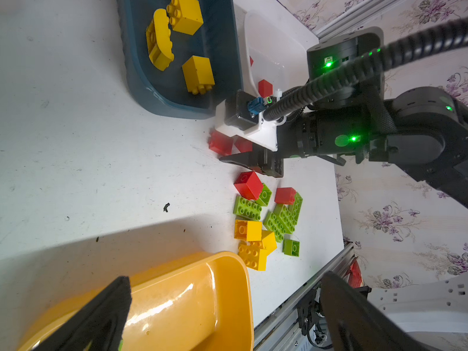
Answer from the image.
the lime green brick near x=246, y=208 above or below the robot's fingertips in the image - above
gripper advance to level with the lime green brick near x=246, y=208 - 23.5 cm
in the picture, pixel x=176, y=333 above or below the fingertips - below
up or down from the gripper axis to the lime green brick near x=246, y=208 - down
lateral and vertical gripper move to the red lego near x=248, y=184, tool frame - right: 3.4 cm; down: 8.4 cm
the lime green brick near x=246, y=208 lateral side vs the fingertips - right
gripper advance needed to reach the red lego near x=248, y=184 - 23.7 cm
